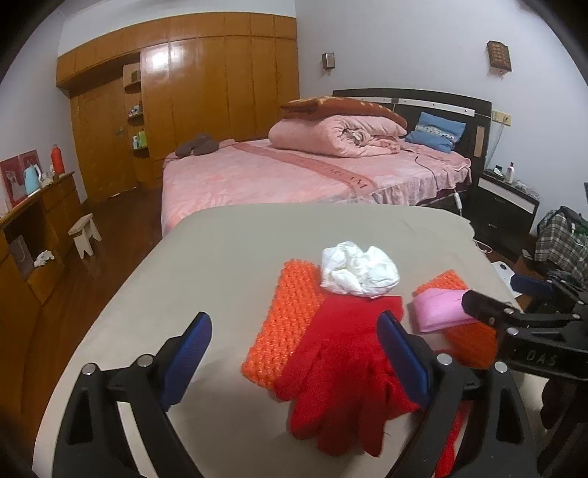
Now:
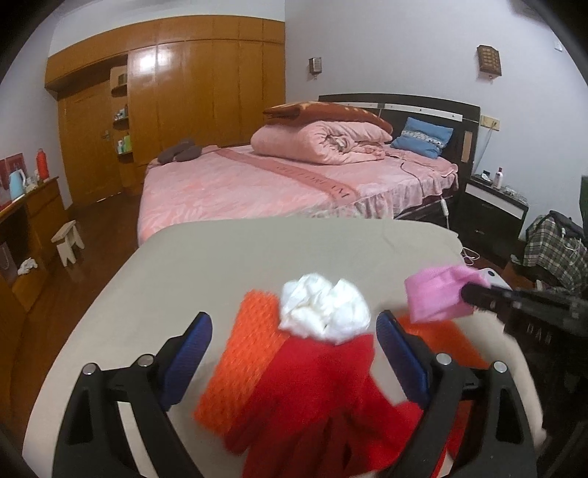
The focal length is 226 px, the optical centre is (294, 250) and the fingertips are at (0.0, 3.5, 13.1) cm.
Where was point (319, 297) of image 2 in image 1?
[355, 259]
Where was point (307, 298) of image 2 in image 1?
[344, 260]
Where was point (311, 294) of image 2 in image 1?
[349, 256]
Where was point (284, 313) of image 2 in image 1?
[325, 273]
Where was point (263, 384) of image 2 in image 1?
[309, 334]
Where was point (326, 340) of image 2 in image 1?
[364, 294]
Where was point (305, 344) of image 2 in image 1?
[345, 299]
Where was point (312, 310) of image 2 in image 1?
[349, 271]
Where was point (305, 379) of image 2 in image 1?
[347, 328]
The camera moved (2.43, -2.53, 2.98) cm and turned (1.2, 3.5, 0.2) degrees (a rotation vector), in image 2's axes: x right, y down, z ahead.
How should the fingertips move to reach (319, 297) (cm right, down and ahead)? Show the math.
In image 1: (355, 259)
Lens distortion: small
Without the rotation = (355, 259) rotated by (-1.2, -3.5, -0.2) degrees = (341, 263)
Parallax in y = 263 − 297 = -34 px
Pixels from centre = 263 − 250 = 13 px
Depth = (focal length × move down − pixels from centre × move ahead) ÷ parallax = (226 × (-2.53) − 13 × 2.98) ÷ (-34) = (-571.78 − 38.74) ÷ (-34) = -610.52 ÷ (-34) = 18.0 cm
Right of the camera = (x − centre x) × depth ÷ focal length = (319 − 294) × 18.0 ÷ 226 = 2.0 cm
Down from the camera = (y − centre y) × depth ÷ focal length = (297 − 250) × 18.0 ÷ 226 = 3.7 cm
Offset = (right, down, depth) − fingertips = (2.0, 3.7, 18.0) − (0.0, 3.5, 13.1) = (2.0, 0.2, 4.9) cm
Would closing now pinch that exact spot? no
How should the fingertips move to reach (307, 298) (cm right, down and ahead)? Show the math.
In image 1: (344, 260)
Lens distortion: small
Without the rotation = (344, 260) rotated by (-1.2, -3.5, -0.2) degrees = (330, 264)
Parallax in y = 264 − 298 = -34 px
Pixels from centre = 264 − 250 = 14 px
Depth = (focal length × move down − pixels from centre × move ahead) ÷ parallax = (226 × (-2.53) − 14 × 2.98) ÷ (-34) = (-571.78 − 41.72) ÷ (-34) = -613.5 ÷ (-34) = 18.0 cm
Right of the camera = (x − centre x) × depth ÷ focal length = (307 − 294) × 18.0 ÷ 226 = 1.0 cm
Down from the camera = (y − centre y) × depth ÷ focal length = (298 − 250) × 18.0 ÷ 226 = 3.8 cm
Offset = (right, down, depth) − fingertips = (1.0, 3.8, 18.0) − (0.0, 3.5, 13.1) = (1.0, 0.3, 4.9) cm
Would closing now pinch that exact spot? no
